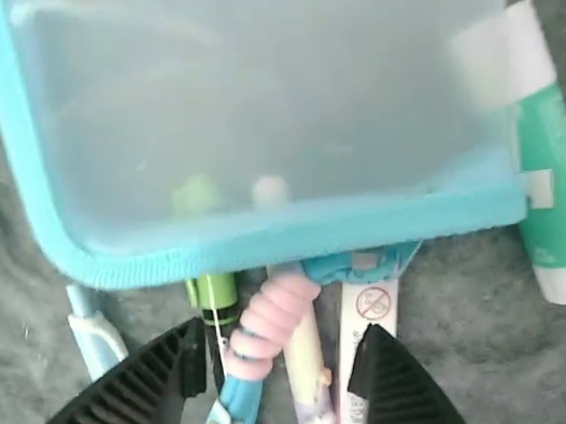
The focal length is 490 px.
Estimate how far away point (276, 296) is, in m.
0.152
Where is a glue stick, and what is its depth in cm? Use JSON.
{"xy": [539, 151], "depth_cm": 13.0}
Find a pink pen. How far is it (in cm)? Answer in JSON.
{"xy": [267, 307], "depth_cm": 15.2}
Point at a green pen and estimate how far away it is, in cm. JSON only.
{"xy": [212, 292], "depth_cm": 15.4}
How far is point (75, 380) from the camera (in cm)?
17.9
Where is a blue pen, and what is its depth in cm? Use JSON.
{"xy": [100, 333], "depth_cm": 16.6}
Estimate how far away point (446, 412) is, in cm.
9.7
